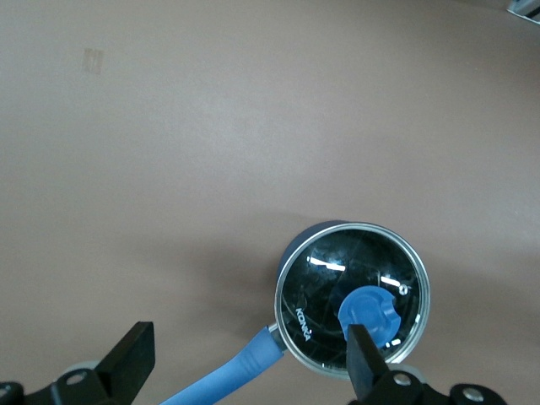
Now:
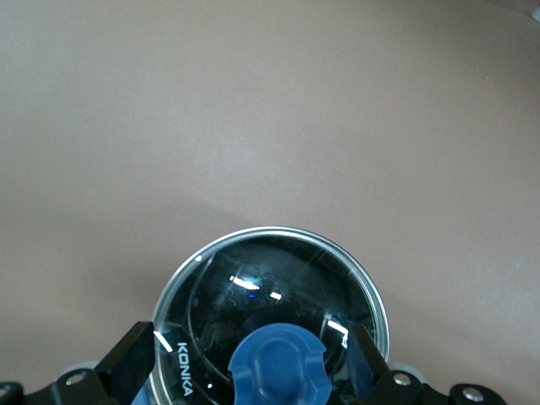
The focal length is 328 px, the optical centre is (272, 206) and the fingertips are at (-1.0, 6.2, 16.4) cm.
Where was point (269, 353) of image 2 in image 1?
[359, 305]
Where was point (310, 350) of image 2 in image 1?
[384, 299]
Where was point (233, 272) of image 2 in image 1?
[322, 259]
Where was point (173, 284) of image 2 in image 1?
[283, 275]
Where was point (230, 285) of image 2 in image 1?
[322, 268]
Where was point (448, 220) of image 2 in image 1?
[459, 188]
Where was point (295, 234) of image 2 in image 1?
[358, 226]
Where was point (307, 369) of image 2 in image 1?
[383, 310]
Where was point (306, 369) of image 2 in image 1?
[383, 310]
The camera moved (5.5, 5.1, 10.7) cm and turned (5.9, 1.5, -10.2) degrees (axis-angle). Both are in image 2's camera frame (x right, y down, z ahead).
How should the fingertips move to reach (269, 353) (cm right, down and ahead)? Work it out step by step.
Same point in image 1: (359, 305)
Lens distortion: small
Without the rotation = (359, 305) rotated by (-5.9, -1.5, 10.2) degrees = (331, 356)
Shift in x = 331 - 269 = 62 px
Pixels from centre = 331 - 272 = 59 px
Depth = (focal length * move right - pixels from centre * move ahead) / shift = (328 * 5.5 - 59 * 10.7) / 62 = (1804 - 631.3) / 62 = 1172.7 / 62 = 18.9 cm
Right of the camera = (x - centre x) * depth / focal length = (269 - 272) * 18.9 / 328 = -0.2 cm
Down from the camera = (y - centre y) * depth / focal length = (353 - 206) * 18.9 / 328 = 8.5 cm
From the fingertips = (right, down, depth) - fingertips = (-0.2, 8.5, 18.9) - (-1.0, 6.2, 16.4) = (0.8, 2.3, 2.5) cm
Between the fingers? no
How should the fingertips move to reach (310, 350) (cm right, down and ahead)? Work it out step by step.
Same point in image 1: (384, 299)
Lens distortion: small
Without the rotation = (384, 299) rotated by (-5.9, -1.5, 10.2) degrees = (357, 354)
Shift in x = 357 - 310 = 47 px
Pixels from centre = 357 - 272 = 85 px
Depth = (focal length * move right - pixels from centre * move ahead) / shift = (328 * 5.5 - 85 * 10.7) / 47 = (1804 - 909.5) / 47 = 894.5 / 47 = 19.0 cm
Right of the camera = (x - centre x) * depth / focal length = (310 - 272) * 19.0 / 328 = 2.2 cm
Down from the camera = (y - centre y) * depth / focal length = (350 - 206) * 19.0 / 328 = 8.3 cm
From the fingertips = (right, down, depth) - fingertips = (2.2, 8.3, 19.0) - (-1.0, 6.2, 16.4) = (3.2, 2.1, 2.6) cm
Between the fingers? no
